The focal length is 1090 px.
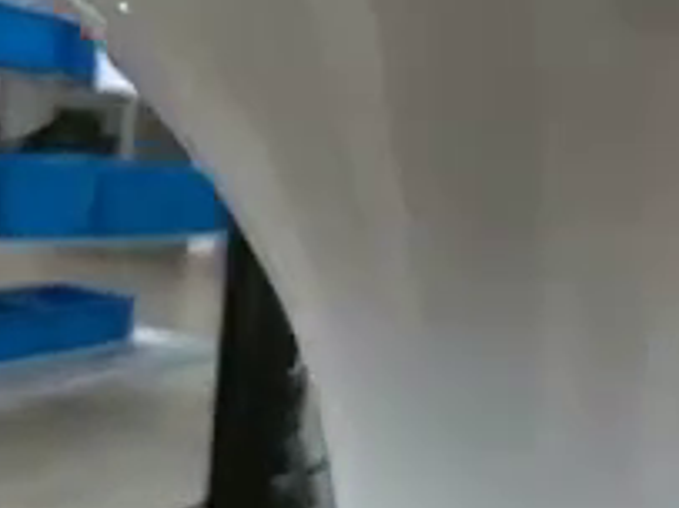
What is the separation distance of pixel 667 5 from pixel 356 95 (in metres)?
0.016

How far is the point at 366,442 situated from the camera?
2.77 inches

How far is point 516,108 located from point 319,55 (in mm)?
11

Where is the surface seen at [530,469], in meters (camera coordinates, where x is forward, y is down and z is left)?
(0.064, 0.013, -0.012)

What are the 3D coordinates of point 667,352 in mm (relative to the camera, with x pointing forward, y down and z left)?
(60, 6, -19)

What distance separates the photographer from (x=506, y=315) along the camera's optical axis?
2.39 inches

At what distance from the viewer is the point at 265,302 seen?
0.549m

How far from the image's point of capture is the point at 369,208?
61 millimetres

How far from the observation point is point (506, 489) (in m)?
0.065

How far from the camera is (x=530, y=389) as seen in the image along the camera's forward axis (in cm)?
6.2

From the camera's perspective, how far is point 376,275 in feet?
0.207

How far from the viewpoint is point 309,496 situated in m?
0.563

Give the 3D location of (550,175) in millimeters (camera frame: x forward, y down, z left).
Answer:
(56, -4, -11)

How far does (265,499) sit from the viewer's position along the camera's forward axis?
0.550 m

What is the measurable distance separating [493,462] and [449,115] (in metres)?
0.022
